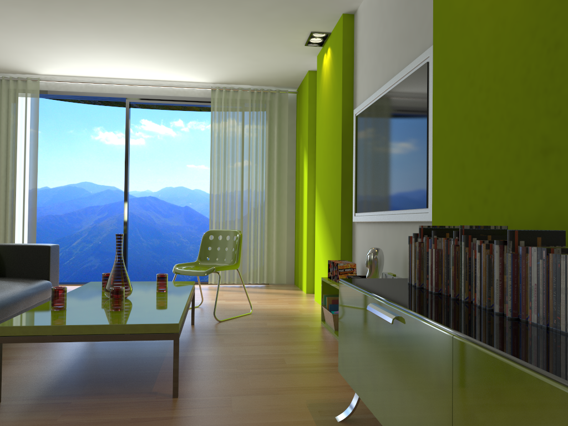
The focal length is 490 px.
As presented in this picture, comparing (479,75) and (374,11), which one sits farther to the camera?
(374,11)

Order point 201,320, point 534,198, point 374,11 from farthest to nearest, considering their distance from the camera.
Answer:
point 201,320
point 374,11
point 534,198

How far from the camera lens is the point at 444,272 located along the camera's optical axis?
5.61 ft

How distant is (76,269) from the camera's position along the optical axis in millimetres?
11844

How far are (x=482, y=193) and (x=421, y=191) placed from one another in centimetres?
76

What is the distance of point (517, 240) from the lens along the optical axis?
131 centimetres

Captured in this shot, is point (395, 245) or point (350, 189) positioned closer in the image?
point (395, 245)

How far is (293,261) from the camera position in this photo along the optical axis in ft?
21.8

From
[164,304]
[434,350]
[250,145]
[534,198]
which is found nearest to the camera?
[434,350]

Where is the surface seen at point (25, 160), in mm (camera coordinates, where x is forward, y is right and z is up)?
(6078, -3190, 648)

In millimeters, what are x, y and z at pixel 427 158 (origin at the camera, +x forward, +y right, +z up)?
(2656, 777, 295)

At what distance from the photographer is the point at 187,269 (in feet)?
14.1

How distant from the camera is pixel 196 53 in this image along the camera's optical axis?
528 centimetres

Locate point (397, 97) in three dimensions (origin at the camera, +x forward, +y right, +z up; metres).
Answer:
(3.10, 0.72, 0.72)

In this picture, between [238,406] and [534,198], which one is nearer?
[534,198]

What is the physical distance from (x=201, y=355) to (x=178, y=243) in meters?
9.74

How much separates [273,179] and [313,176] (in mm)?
880

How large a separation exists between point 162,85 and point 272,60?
168cm

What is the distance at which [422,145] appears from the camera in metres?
2.71

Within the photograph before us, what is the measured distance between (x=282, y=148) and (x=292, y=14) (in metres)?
2.42

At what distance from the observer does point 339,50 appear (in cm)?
434

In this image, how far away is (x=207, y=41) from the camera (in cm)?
494

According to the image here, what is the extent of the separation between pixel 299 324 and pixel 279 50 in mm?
2863
